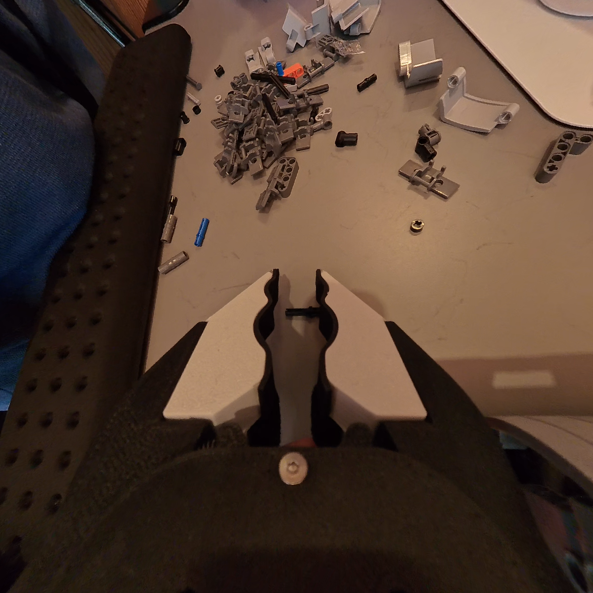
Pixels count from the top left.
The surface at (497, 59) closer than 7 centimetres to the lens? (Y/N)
N
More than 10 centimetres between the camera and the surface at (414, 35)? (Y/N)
Y
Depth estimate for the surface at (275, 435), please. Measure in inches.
Around 5.6 inches.
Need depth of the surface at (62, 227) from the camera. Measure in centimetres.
That's 20.8 centimetres.
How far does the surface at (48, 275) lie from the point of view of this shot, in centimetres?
It's about 20.6 centimetres away.
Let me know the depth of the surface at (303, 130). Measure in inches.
Maybe 7.9 inches.
